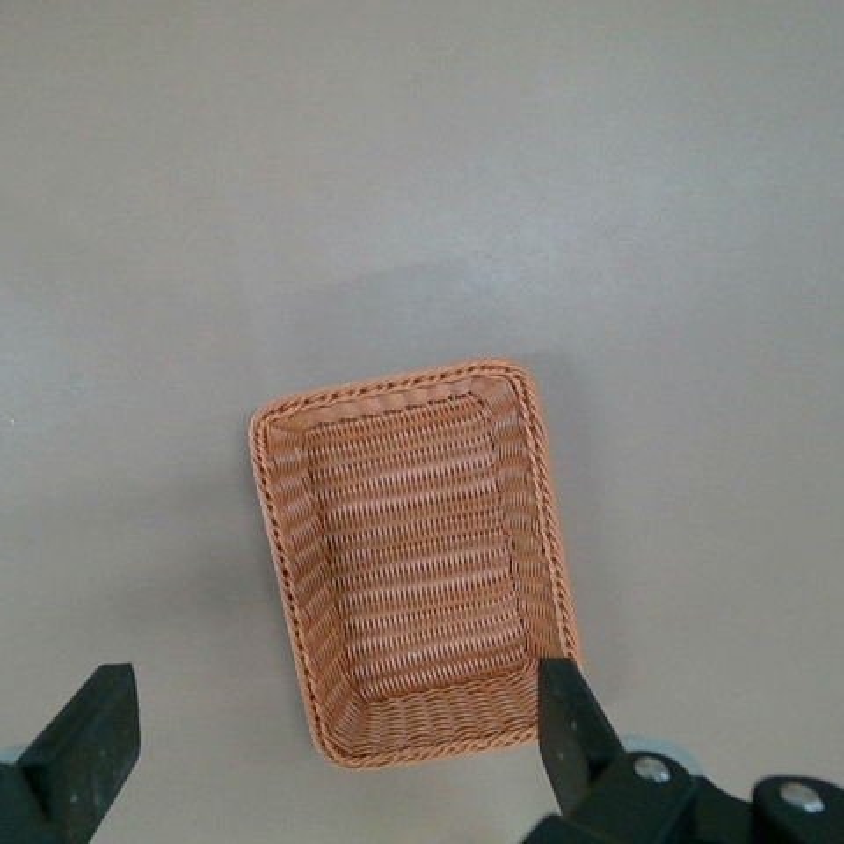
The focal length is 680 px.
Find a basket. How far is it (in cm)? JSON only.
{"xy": [405, 484], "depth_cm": 62.5}
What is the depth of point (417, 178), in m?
0.594
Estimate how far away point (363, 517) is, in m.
0.631
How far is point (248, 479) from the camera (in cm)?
63.4
